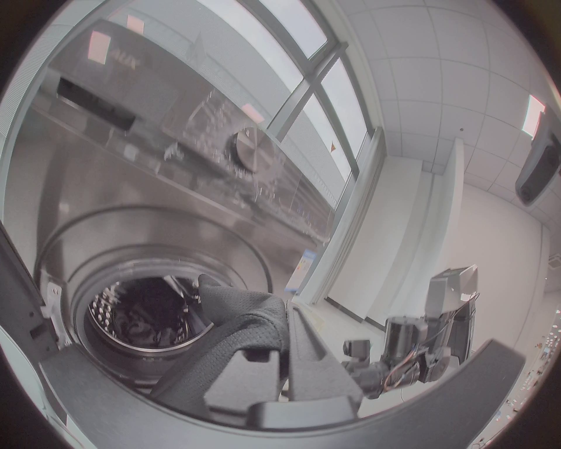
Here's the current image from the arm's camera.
Question: If I'm looking through this camera, how far away is the surface at (263, 95)? No need to be exact. Tell me briefly.
Answer: About 3 ft from the camera.

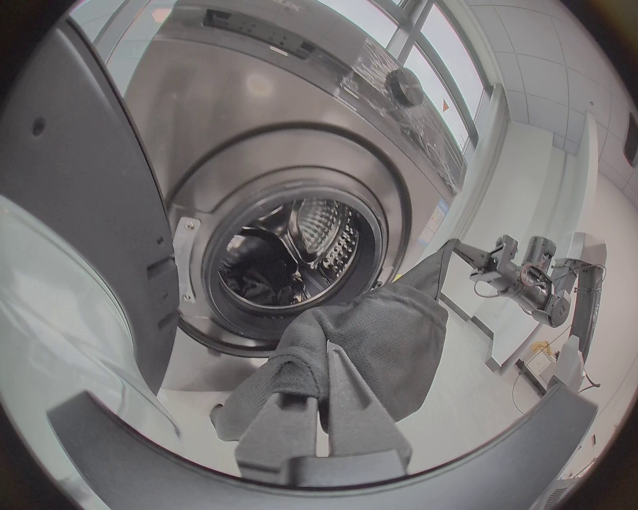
Question: If I'm looking through this camera, how far away is the surface at (208, 384)? No need to be exact. Tell me briefly.
Answer: About 1 ft from the camera.

